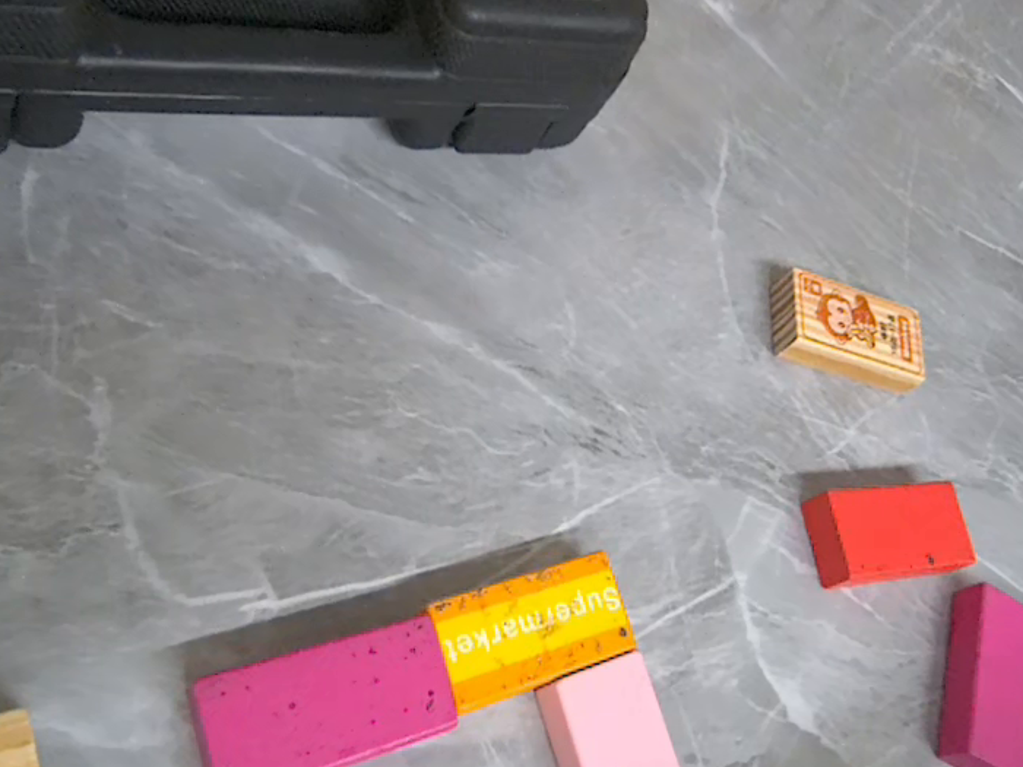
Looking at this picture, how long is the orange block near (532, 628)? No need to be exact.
5 centimetres.
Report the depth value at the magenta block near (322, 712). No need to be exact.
24 centimetres.
